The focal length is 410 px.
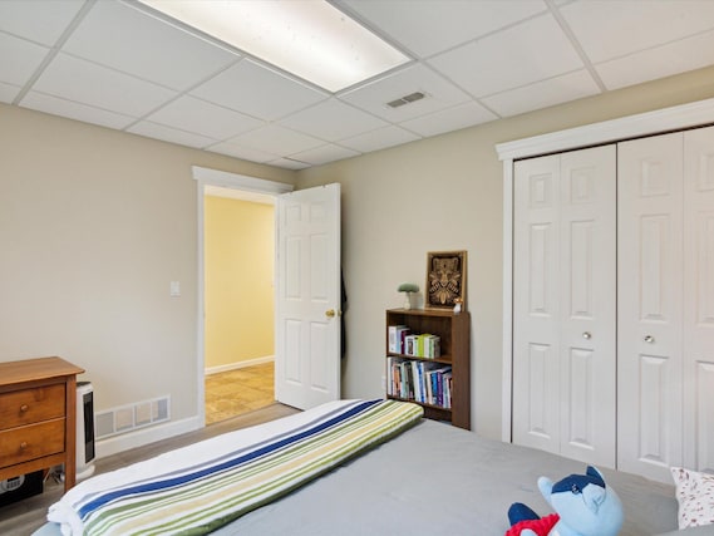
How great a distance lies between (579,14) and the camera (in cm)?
170

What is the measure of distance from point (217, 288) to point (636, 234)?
16.2ft

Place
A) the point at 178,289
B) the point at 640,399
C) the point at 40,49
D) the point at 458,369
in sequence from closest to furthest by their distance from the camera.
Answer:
the point at 40,49 → the point at 640,399 → the point at 458,369 → the point at 178,289

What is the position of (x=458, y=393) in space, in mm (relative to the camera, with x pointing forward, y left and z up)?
(2920, -734, -904)

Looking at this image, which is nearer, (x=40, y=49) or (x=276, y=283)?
(x=40, y=49)

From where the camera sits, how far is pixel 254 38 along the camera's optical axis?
77.6 inches

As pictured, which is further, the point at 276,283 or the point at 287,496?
the point at 276,283

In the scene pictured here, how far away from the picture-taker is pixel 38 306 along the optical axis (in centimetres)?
275

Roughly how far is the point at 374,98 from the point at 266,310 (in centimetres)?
447

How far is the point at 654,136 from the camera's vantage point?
232cm

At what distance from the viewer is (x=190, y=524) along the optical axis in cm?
110

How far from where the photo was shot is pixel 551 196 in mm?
2689

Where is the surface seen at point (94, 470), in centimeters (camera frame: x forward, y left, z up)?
(279, 179, -138)

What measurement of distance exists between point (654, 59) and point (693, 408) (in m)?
1.86

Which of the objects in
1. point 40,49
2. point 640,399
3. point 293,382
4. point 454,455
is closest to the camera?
point 454,455

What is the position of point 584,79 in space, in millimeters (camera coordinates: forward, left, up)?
(2298, -1294, 1072)

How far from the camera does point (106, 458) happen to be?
9.81ft

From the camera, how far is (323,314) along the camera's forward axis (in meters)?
3.83

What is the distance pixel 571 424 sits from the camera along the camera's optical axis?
2.59 metres

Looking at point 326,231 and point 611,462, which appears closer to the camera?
point 611,462

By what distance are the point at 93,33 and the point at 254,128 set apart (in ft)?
4.22

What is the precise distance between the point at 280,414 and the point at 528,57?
3.48 m

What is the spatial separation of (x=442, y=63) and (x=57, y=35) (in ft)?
5.95
